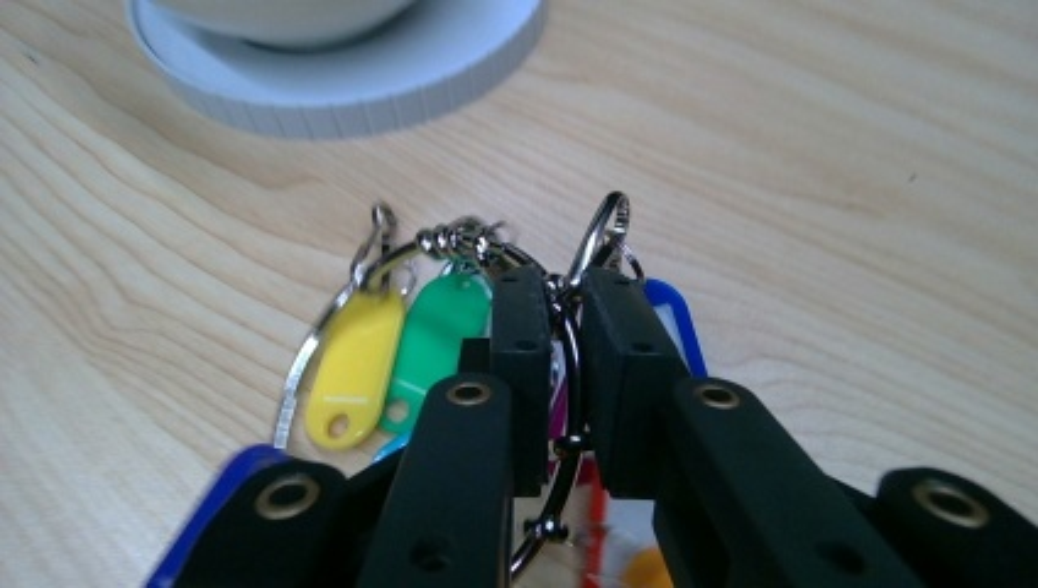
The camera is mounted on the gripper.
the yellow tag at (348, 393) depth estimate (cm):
14
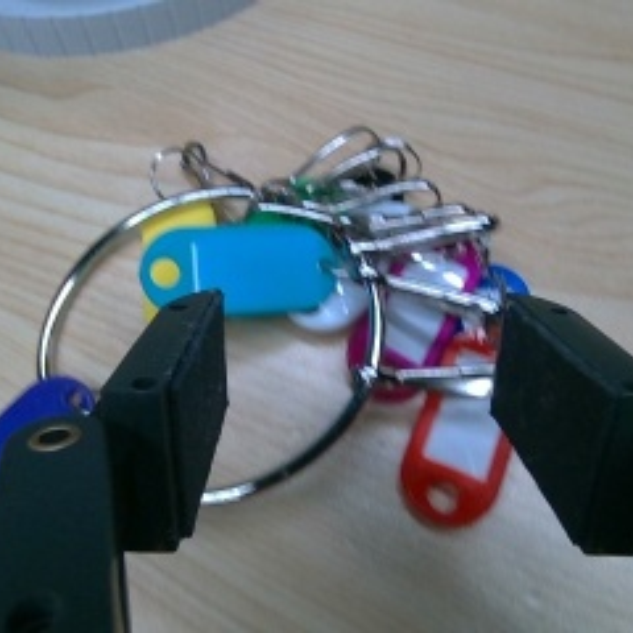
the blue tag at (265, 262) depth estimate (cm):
14
